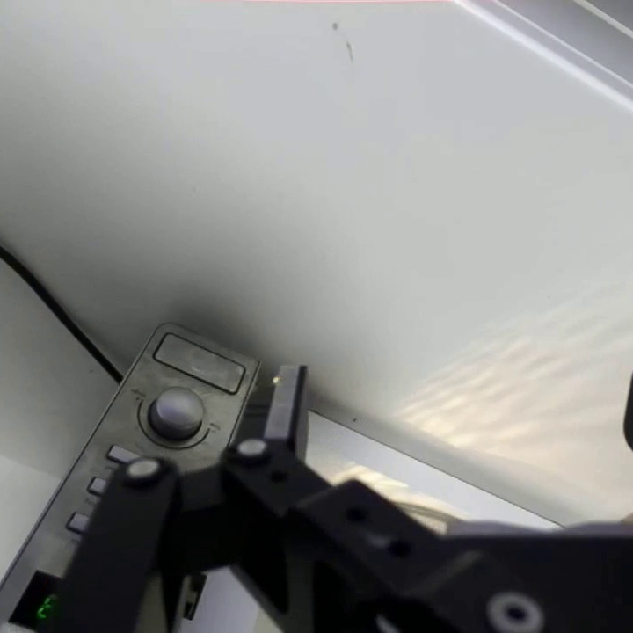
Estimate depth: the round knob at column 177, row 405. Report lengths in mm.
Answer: I'd estimate 370 millimetres.
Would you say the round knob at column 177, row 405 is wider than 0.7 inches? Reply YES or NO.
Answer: YES
